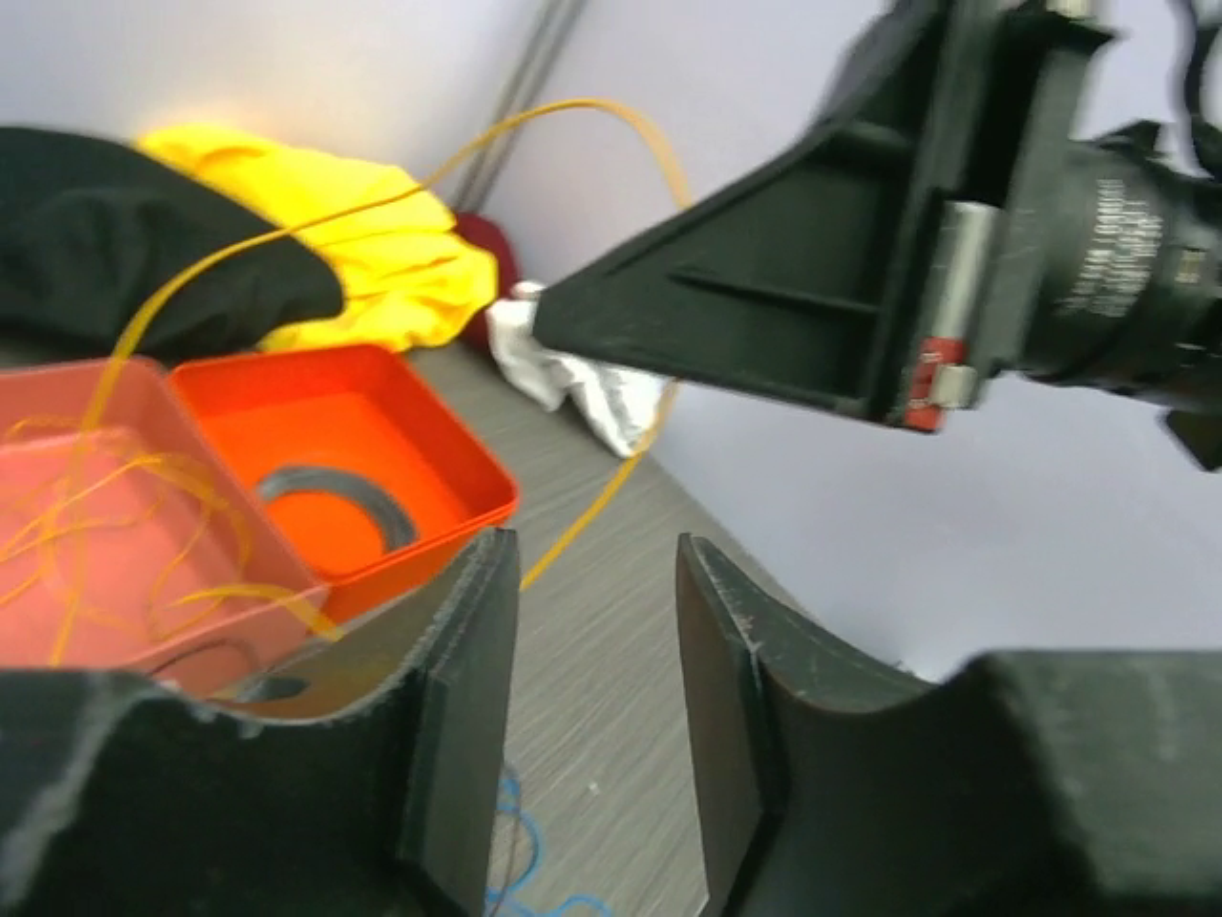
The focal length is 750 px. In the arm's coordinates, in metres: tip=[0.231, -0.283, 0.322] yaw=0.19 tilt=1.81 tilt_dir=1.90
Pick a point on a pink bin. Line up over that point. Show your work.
Pink bin: at (138, 526)
Spot straight below the gripper: below the picture
Gap right in the picture ≈ -0.151 m
Gap up in the picture ≈ 0.231 m
Picture right, in the arm's axes = (cos(yaw), sin(yaw)) = (cos(0.19), sin(0.19)) = (0.982, 0.189)
Picture up, in the arm's axes = (-sin(yaw), cos(yaw)) = (-0.189, 0.982)
Move = gap right · picture right + gap up · picture up = -0.151 · (0.982, 0.189) + 0.231 · (-0.189, 0.982) = (-0.192, 0.198) m
New position = tip + move = (0.231, -0.283) + (-0.192, 0.198) = (0.039, -0.085) m
Length of the move = √((-0.192)² + 0.198²) = 0.276 m
Already lined up (within 0.02 m)? 0.276 ≥ 0.02, so no
